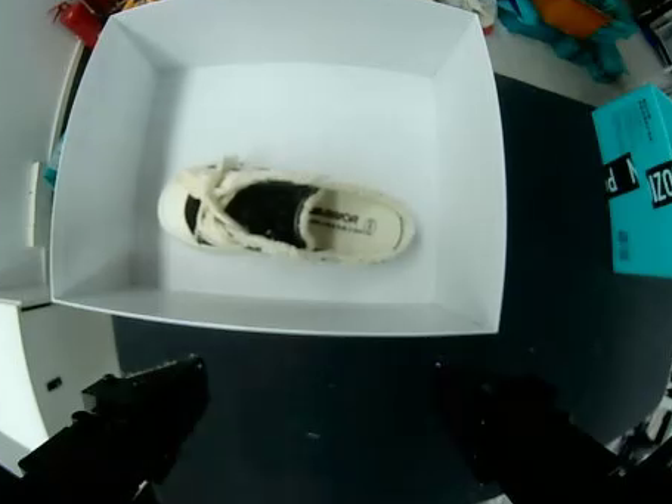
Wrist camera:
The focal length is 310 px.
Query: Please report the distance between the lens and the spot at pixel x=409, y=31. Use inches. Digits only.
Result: 10.3
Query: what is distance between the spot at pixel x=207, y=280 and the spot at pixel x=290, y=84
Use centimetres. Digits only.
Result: 25.4
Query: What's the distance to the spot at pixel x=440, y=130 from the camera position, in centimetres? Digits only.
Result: 34.2
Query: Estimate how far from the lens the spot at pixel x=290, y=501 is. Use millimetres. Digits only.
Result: 340
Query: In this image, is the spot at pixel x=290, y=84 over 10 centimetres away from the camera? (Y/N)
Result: Y
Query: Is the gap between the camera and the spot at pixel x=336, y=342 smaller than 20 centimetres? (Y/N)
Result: N
